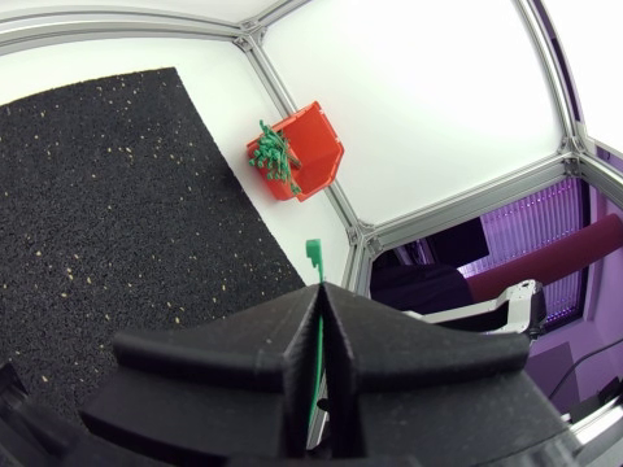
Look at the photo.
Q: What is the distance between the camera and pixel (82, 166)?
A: 23.5cm
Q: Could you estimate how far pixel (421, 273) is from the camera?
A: 112.5cm
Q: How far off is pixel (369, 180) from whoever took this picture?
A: 83.4cm
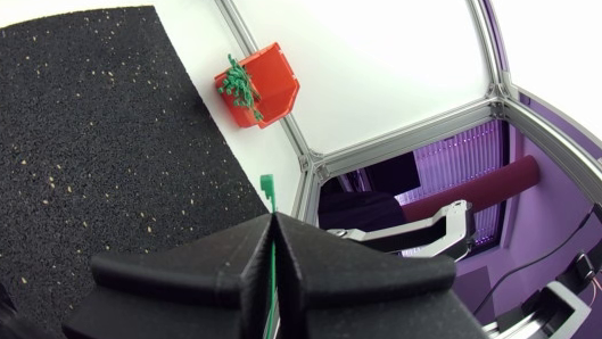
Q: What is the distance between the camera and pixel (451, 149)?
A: 257.9cm
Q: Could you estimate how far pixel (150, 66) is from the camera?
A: 32.6cm
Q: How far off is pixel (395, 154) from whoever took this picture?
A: 83.9cm
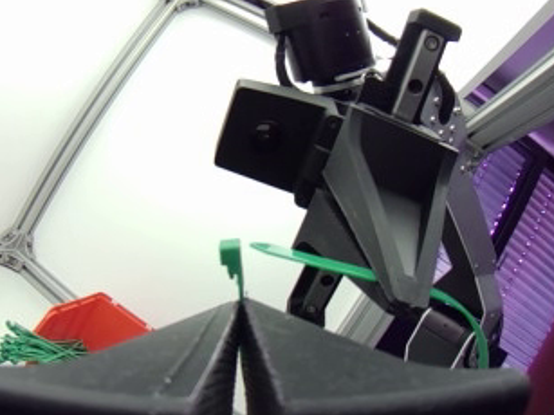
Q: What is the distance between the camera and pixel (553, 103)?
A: 48.6cm
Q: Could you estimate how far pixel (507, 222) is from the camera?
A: 233.4cm
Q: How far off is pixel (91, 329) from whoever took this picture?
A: 68.6cm
